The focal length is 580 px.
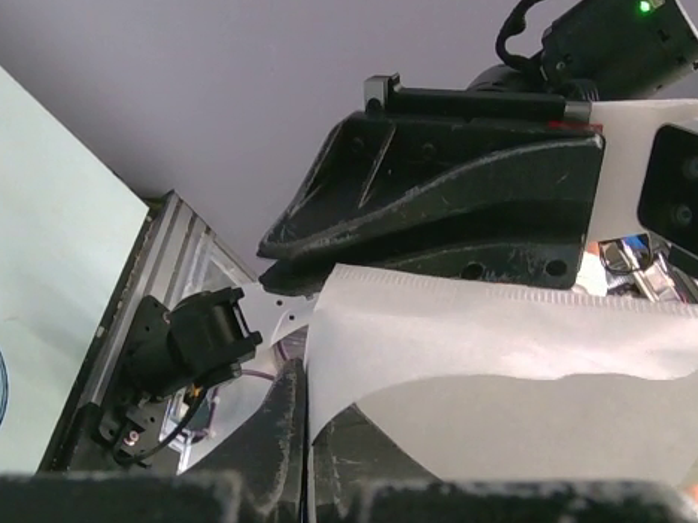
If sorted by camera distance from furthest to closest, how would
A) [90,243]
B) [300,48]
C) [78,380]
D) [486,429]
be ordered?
1. [300,48]
2. [90,243]
3. [78,380]
4. [486,429]

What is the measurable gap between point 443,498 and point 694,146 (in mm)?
217

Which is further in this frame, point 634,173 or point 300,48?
point 300,48

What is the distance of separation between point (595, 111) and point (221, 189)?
676 mm

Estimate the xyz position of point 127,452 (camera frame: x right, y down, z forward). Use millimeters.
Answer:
(-212, 183, 535)

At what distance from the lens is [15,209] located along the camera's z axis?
22.48 inches

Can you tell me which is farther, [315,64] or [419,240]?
[315,64]

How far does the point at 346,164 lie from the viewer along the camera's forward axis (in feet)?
0.753

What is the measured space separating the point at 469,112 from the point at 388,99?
36 mm

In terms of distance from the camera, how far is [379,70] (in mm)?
738

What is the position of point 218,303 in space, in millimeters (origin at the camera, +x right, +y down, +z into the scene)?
(-122, 39, 536)

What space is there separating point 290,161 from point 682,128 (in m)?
0.634

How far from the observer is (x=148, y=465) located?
0.555 metres

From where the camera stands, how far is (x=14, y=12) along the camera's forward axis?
2.220 ft

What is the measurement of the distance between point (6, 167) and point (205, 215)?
12.13 inches

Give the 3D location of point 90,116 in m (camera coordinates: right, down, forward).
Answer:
(-0.339, -0.189, 0.756)

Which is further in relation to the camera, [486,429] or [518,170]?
[518,170]

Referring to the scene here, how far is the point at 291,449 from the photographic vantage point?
8.7 centimetres

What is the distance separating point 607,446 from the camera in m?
0.110

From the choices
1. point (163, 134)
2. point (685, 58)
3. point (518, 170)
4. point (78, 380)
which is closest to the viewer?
point (518, 170)

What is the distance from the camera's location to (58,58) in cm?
71.0

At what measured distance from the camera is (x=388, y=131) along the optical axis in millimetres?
229

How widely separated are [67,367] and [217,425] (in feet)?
0.655
